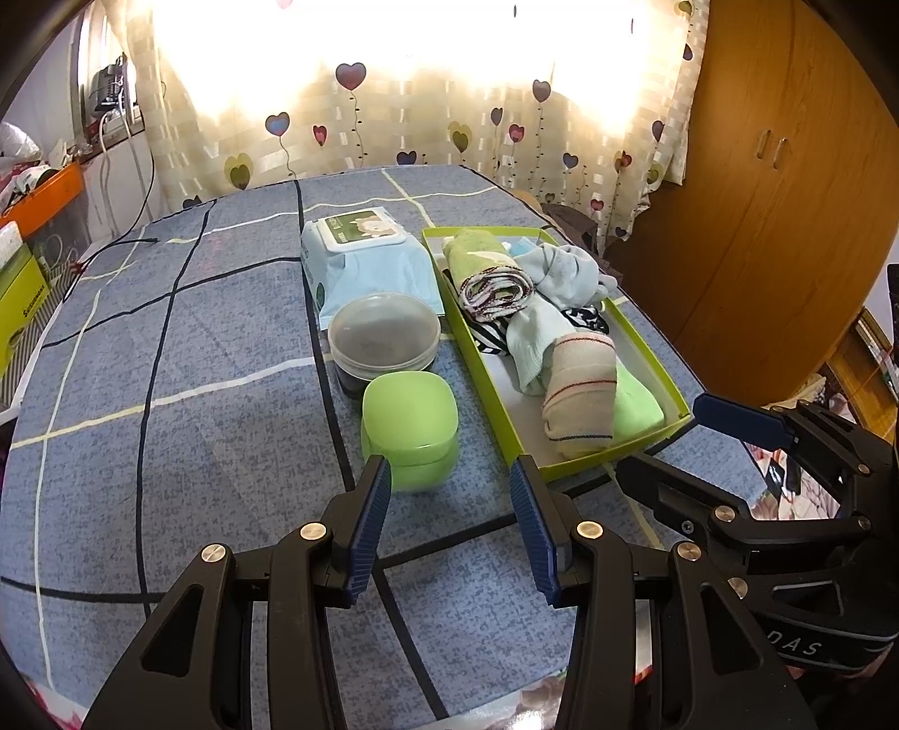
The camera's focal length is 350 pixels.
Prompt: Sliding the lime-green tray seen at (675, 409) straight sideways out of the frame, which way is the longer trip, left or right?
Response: left

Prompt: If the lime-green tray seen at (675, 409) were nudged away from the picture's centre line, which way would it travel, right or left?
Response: right

